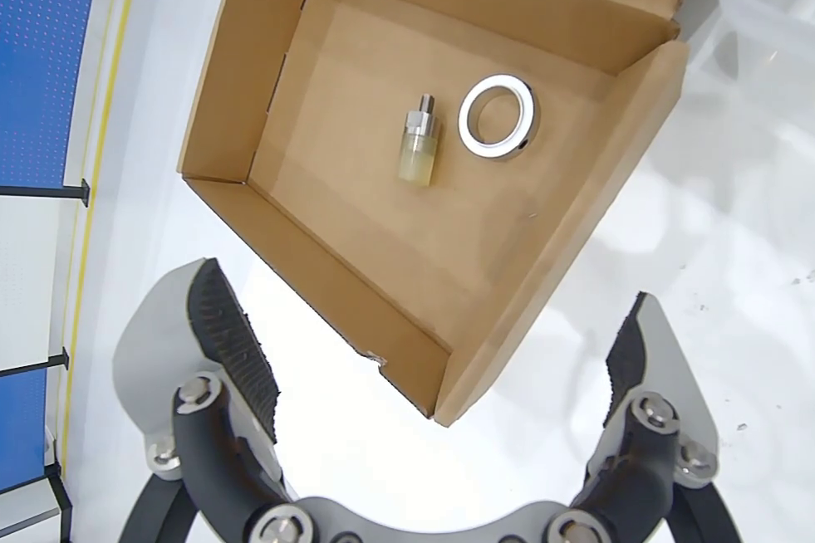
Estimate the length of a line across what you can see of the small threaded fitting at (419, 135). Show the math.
Real span ≈ 6.1 cm
Edge pixels: (412, 182), (427, 94)
Span in pixels = √((427 − 412)² + (182 − 94)²) = 89 px
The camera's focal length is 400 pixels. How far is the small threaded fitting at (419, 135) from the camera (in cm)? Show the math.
Distance from the camera = focal length × real span ÷ span in pixels = 400 × 6.1 ÷ 89 = 27.4 cm
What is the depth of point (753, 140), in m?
0.19
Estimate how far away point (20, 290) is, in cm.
215.2
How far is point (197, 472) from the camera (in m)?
0.07
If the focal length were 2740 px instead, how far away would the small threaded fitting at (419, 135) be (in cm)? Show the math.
Distance from the camera = focal length × real span ÷ span in pixels = 2740 × 6.1 ÷ 89 = 187.8 cm
